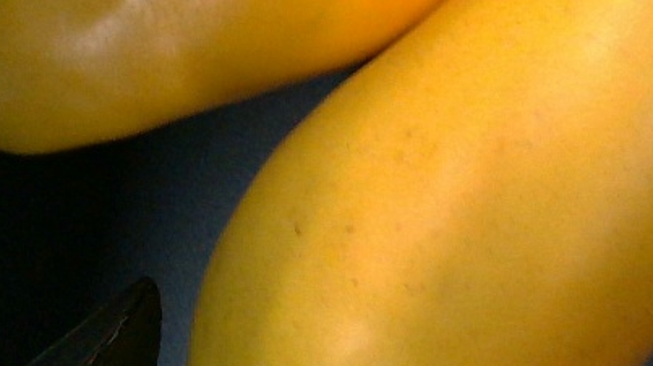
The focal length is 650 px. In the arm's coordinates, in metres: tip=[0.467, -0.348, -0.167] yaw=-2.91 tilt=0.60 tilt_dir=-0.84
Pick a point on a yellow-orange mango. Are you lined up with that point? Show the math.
Yellow-orange mango: at (519, 203)
Going straight down, the gripper lands at: (422, 306)
Error right in the image ≈ 0.017 m
Error up in the image ≈ 0.019 m
Image right, in the arm's axes = (cos(yaw), sin(yaw)) = (cos(-2.91), sin(-2.91)) = (-0.973, -0.230)
Image up, in the arm's axes = (-sin(yaw), cos(yaw)) = (0.230, -0.973)
Move = error right × image right + error up × image up = 0.017 × (-0.973, -0.230) + 0.019 × (0.230, -0.973) = (-0.012, -0.022) m
Target = tip + move = (0.467, -0.348) + (-0.012, -0.022) = (0.455, -0.370) m
Distance to move = √((-0.012)² + (-0.022)²) = 0.025 m
Lined up (within 0.02 m)? 0.025 ≥ 0.02, so no
